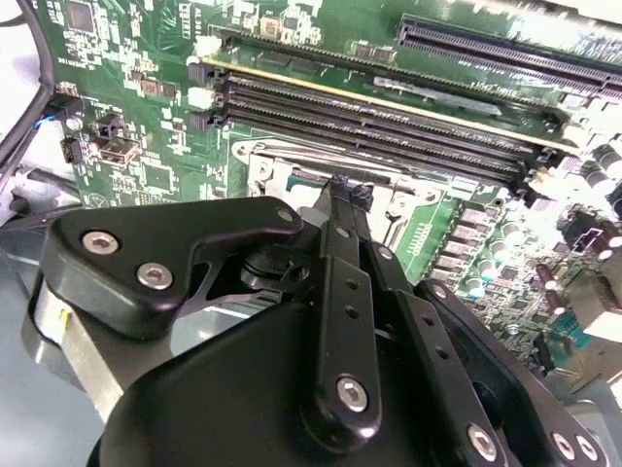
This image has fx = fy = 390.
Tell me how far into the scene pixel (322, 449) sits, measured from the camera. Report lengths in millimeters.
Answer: ~60 mm
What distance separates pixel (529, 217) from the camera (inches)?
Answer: ~7.3 in
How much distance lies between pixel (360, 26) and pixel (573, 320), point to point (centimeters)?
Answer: ~19.6 cm
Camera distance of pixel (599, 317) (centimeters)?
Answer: ~18.0 cm
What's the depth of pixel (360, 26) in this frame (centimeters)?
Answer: ~14.6 cm
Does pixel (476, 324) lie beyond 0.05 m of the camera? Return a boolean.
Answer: true
